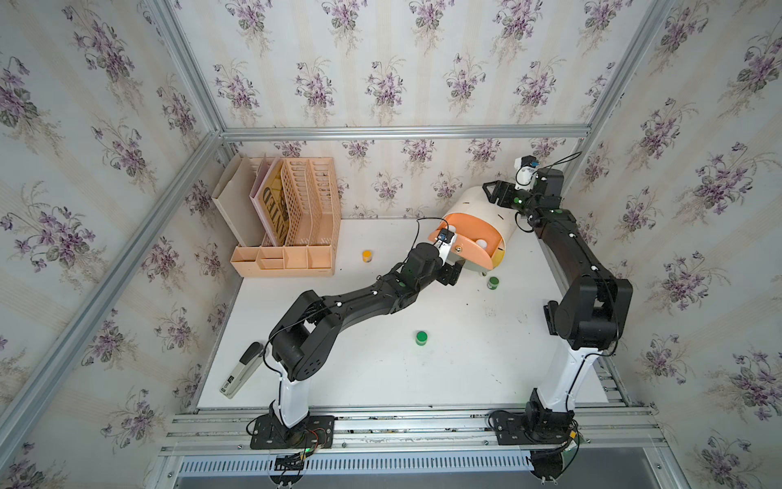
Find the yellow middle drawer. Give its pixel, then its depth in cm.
(499, 255), 91.3 cm
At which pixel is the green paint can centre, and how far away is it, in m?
(422, 336), 0.880 m
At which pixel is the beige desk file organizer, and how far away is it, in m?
(308, 249), 1.018 m
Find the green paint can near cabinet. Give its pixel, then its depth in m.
(492, 284), 1.002 m
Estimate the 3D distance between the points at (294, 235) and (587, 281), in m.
0.94
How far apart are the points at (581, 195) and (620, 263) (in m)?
0.28
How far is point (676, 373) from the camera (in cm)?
71.5
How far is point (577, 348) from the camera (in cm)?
55.0
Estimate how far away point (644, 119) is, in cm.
79.5
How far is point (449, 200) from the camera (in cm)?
120.9
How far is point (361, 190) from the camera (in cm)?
117.1
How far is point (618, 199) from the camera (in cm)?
88.5
